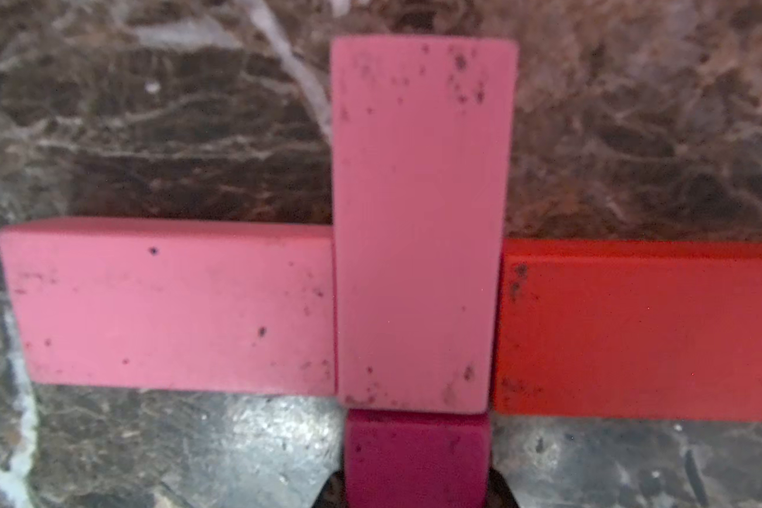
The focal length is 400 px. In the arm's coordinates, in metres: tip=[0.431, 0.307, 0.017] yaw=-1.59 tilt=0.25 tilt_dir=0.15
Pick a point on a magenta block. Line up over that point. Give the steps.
Magenta block: pixel (414, 449)
Going straight down, the gripper lands at: (412, 487)
Gap right in the image ≈ 0.001 m
Gap up in the image ≈ 0.019 m
Image right, in the arm's axes = (cos(yaw), sin(yaw)) = (cos(-1.59), sin(-1.59)) = (-0.019, -1.000)
Image up, in the arm's axes = (-sin(yaw), cos(yaw)) = (1.000, -0.019)
Move = gap right × image right + gap up × image up = 0.001 × (-0.019, -1.000) + 0.019 × (1.000, -0.019) = (0.019, -0.001) m
Target = tip + move = (0.431, 0.307) + (0.019, -0.001) = (0.450, 0.306) m
Length of the move = √(0.019² + (-0.001)²) = 0.019 m
Lined up already (within 0.02 m)? 0.019 < 0.02, so yes
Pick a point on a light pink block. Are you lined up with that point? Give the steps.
Light pink block: pixel (422, 224)
Going straight down, the gripper lands at: (412, 487)
Gap right in the image ≈ 0.002 m
Gap up in the image ≈ 0.061 m
Image right, in the arm's axes = (cos(yaw), sin(yaw)) = (cos(-1.59), sin(-1.59)) = (-0.019, -1.000)
Image up, in the arm's axes = (-sin(yaw), cos(yaw)) = (1.000, -0.019)
Move = gap right × image right + gap up × image up = 0.002 × (-0.019, -1.000) + 0.061 × (1.000, -0.019) = (0.061, -0.003) m
Target = tip + move = (0.431, 0.307) + (0.061, -0.003) = (0.492, 0.304) m
Length of the move = √(0.061² + (-0.003)²) = 0.061 m
Lined up (within 0.02 m)? 0.061 ≥ 0.02, so no
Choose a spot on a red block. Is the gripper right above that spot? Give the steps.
Red block: pixel (668, 328)
Going straight down, the gripper lands at: (412, 487)
Gap right in the image ≈ 0.045 m
Gap up in the image ≈ 0.045 m
Image right, in the arm's axes = (cos(yaw), sin(yaw)) = (cos(-1.59), sin(-1.59)) = (-0.019, -1.000)
Image up, in the arm's axes = (-sin(yaw), cos(yaw)) = (1.000, -0.019)
Move = gap right × image right + gap up × image up = 0.045 × (-0.019, -1.000) + 0.045 × (1.000, -0.019) = (0.044, -0.046) m
Target = tip + move = (0.431, 0.307) + (0.044, -0.046) = (0.475, 0.261) m
Length of the move = √(0.044² + (-0.046)²) = 0.064 m
Lined up (within 0.02 m)? 0.064 ≥ 0.02, so no
